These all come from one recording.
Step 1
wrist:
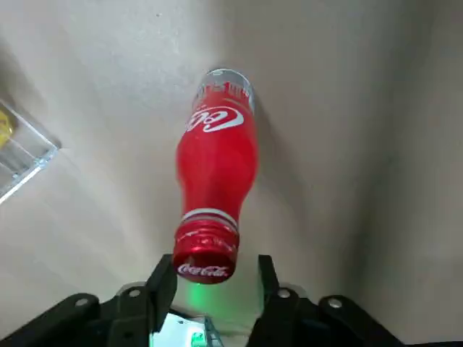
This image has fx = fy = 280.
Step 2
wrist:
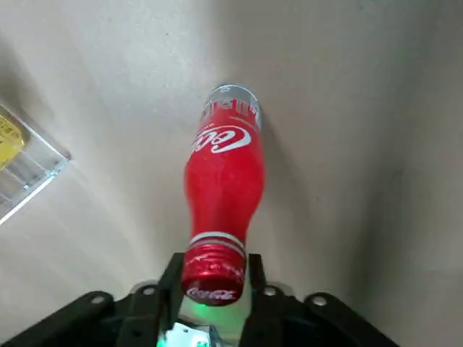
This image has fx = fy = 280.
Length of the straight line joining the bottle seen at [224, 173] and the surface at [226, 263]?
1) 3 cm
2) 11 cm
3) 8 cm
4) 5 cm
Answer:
4) 5 cm
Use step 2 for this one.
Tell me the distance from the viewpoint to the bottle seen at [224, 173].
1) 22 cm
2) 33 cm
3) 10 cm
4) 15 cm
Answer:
4) 15 cm
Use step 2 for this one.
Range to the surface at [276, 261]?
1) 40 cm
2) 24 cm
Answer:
1) 40 cm
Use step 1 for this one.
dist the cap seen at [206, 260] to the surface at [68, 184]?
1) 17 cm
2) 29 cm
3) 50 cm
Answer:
2) 29 cm
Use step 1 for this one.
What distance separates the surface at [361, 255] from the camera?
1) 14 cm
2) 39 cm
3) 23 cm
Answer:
2) 39 cm
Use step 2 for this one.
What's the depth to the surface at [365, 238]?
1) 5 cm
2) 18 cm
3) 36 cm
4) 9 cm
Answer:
3) 36 cm
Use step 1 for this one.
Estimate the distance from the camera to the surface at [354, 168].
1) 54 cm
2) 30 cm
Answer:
2) 30 cm
